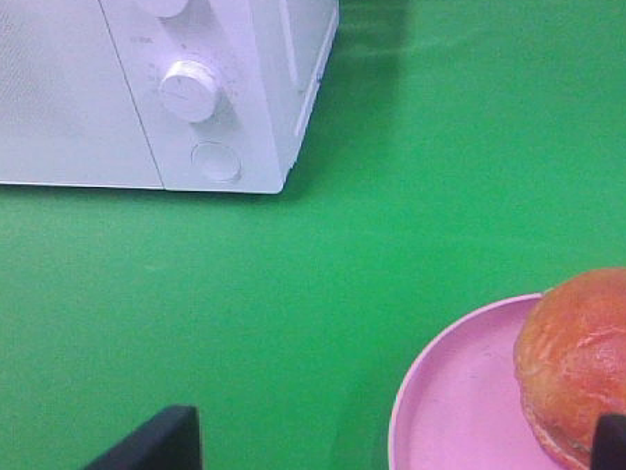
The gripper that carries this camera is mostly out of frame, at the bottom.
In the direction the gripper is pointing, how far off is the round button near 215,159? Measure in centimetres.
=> 41.1 cm or so.
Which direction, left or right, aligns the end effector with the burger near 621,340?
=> Right for the burger near 621,340.
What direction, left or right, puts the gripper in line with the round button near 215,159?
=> Looks like left.
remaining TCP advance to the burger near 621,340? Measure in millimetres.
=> About 186 mm along the axis.
